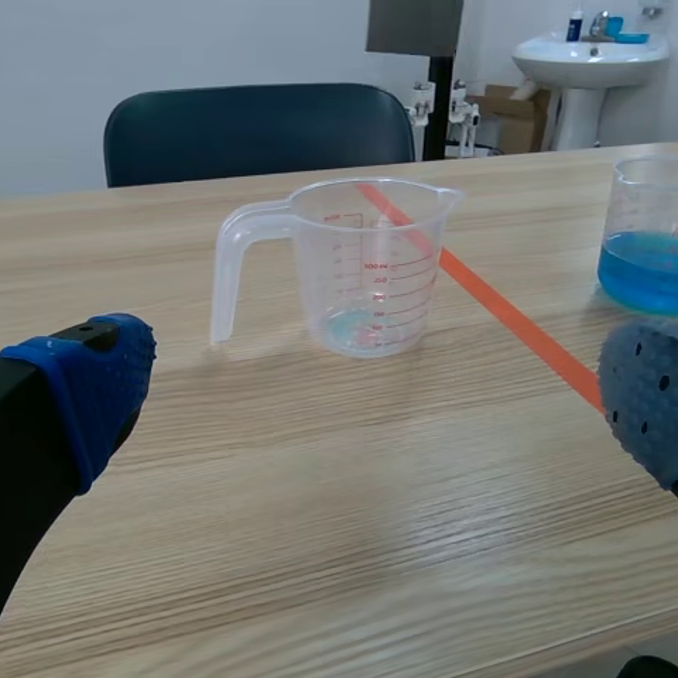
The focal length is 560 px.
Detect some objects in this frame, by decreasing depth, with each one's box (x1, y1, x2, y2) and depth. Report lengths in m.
cardboard box: [468, 85, 551, 154]; 2.449 m
metal faucet: [582, 11, 614, 42]; 2.240 m
white pedestal sink: [513, 35, 670, 150]; 2.143 m
dark blue chair: [105, 83, 415, 188]; 0.748 m
blue liquid: [325, 309, 383, 353]; 0.321 m
red tape strip: [359, 184, 605, 412]; 0.315 m
clear plastic measuring cup: [212, 178, 463, 357]; 0.280 m

